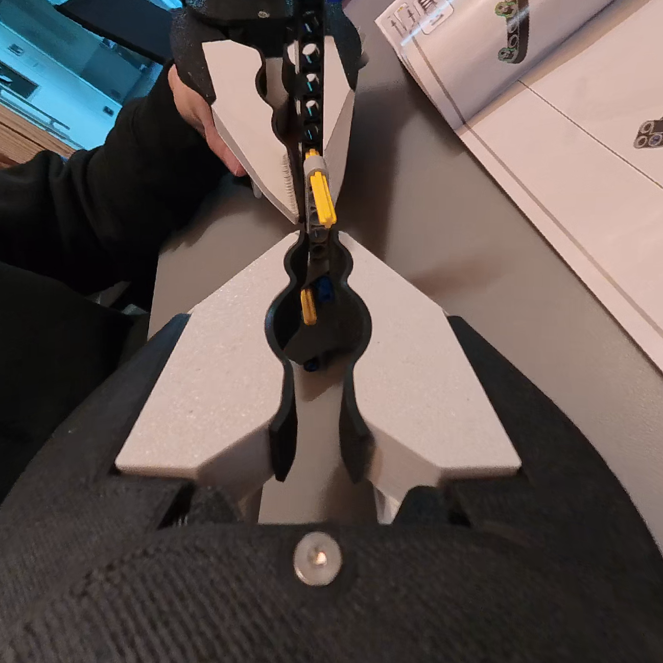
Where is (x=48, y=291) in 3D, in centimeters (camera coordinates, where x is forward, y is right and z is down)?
(34.7, -24.7, -4.0)

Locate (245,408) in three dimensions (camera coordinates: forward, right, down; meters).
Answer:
(0.075, -0.015, 0.012)

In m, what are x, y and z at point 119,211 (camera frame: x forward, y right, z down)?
(0.367, -0.200, -0.118)

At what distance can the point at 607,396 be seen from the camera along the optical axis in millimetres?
115

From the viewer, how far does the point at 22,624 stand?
4.9 centimetres

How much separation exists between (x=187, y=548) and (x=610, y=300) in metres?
0.122

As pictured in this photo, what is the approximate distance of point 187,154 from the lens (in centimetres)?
31.8

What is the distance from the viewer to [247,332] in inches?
3.53

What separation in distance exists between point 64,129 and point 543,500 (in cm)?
502.3

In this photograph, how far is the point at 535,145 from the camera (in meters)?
0.151

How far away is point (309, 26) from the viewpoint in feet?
0.328

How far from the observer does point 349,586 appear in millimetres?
53

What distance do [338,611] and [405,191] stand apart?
179mm

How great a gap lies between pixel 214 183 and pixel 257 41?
7.65 inches

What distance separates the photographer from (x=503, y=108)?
6.51 inches

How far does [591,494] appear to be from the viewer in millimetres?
66
